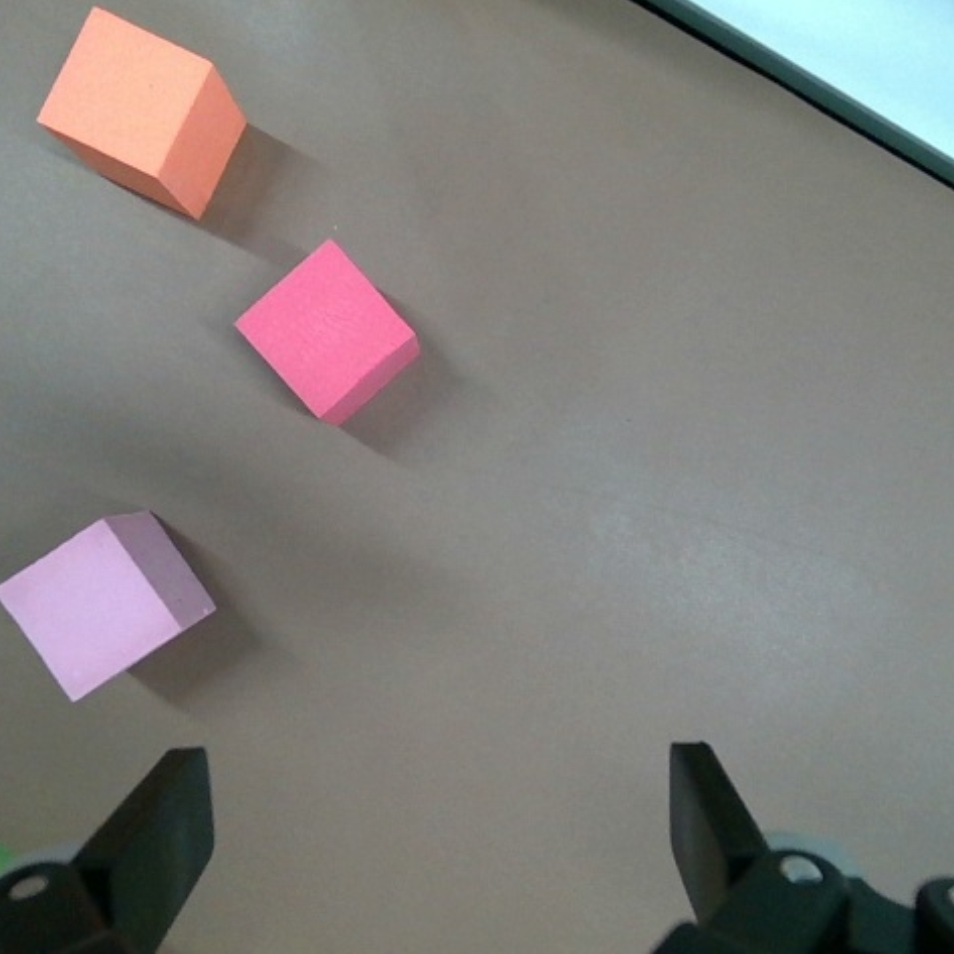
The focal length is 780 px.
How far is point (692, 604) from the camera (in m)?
0.43
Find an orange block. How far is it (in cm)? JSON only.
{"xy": [146, 107], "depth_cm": 35.3}
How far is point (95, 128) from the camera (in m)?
0.35
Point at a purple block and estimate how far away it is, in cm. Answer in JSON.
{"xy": [105, 600], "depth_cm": 35.2}
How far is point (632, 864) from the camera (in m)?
0.42
